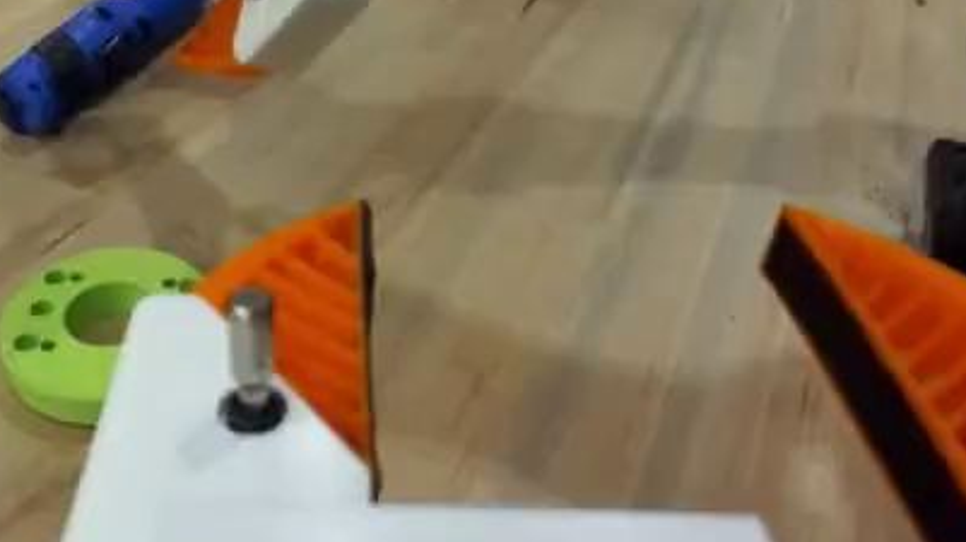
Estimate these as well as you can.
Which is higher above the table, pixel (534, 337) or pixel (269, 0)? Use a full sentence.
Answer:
Of pixel (534, 337) and pixel (269, 0), pixel (269, 0) is higher.
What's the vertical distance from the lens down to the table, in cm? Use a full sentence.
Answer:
The lens's height over the table is 29 centimeters.
